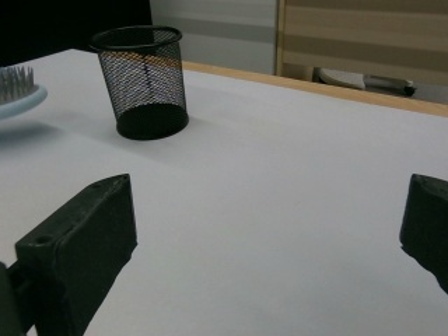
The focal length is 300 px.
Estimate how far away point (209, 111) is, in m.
0.380
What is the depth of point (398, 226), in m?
0.219
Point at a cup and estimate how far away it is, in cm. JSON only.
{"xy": [139, 52], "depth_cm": 27.0}
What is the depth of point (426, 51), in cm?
118.4
